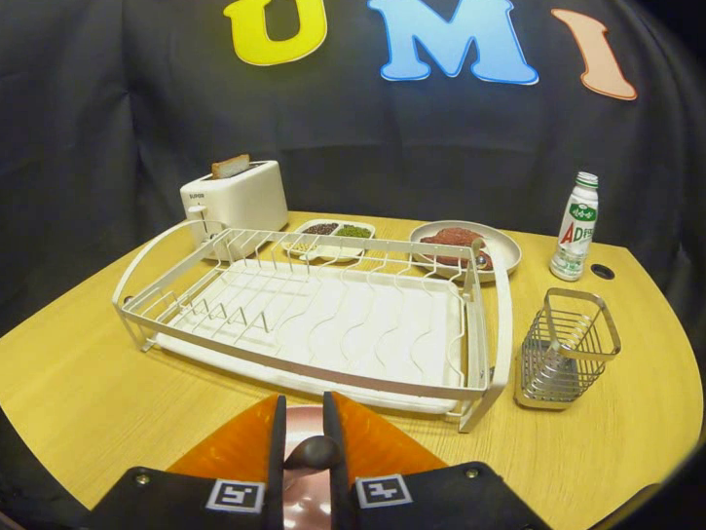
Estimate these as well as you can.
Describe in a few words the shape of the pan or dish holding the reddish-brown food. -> Round and shallow
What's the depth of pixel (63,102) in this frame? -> 49 cm
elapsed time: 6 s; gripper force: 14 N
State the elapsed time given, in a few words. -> 6 s
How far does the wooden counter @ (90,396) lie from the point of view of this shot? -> 25 cm
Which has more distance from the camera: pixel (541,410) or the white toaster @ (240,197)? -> the white toaster @ (240,197)
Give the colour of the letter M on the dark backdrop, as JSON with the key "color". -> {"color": "blue"}
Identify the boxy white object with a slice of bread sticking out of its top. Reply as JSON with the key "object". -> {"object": "toaster"}
